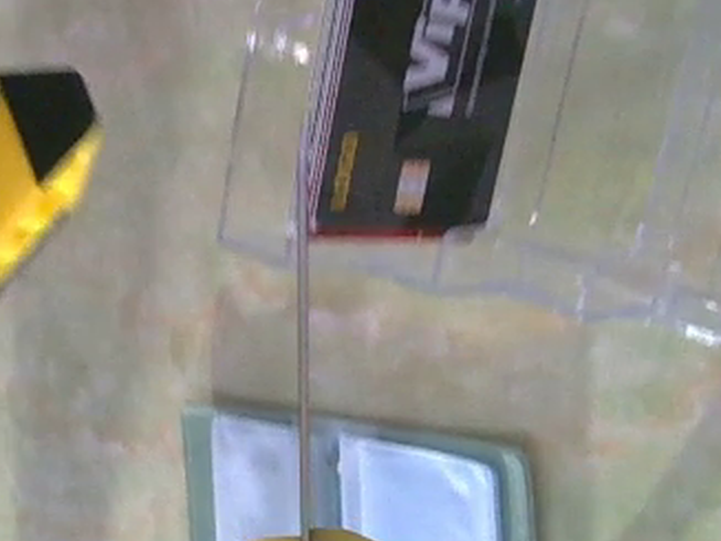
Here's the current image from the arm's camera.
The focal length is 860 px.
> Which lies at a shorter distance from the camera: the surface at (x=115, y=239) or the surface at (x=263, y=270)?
The surface at (x=263, y=270), I think.
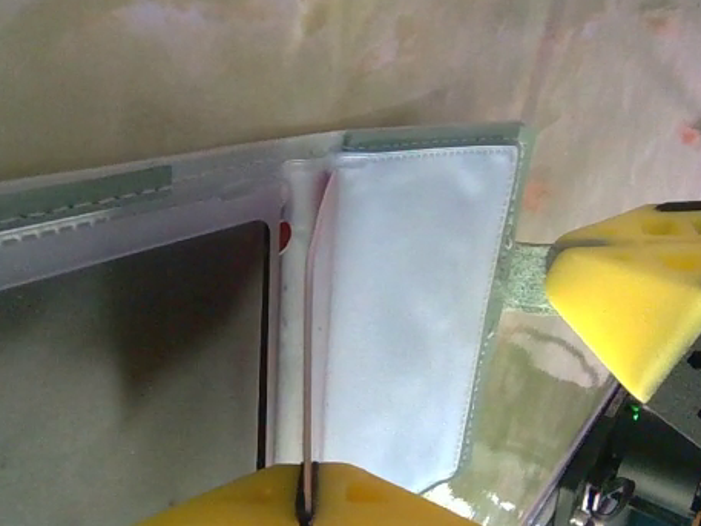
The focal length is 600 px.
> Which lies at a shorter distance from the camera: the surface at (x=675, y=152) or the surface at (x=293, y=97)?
The surface at (x=293, y=97), I think.
